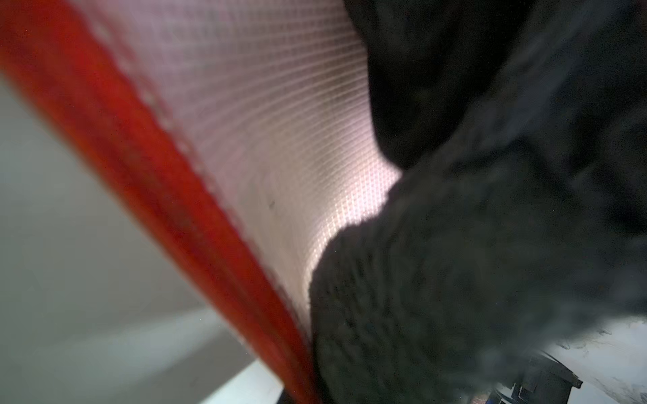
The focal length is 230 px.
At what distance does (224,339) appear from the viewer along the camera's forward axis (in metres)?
0.076

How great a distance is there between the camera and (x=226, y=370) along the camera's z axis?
0.080 m

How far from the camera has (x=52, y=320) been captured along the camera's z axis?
47mm

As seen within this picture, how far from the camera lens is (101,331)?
0.176ft

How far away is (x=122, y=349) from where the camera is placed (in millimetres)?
57

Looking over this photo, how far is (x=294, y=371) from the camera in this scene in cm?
6.4

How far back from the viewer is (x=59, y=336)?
4.9cm

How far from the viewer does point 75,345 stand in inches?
2.01

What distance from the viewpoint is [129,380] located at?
60mm
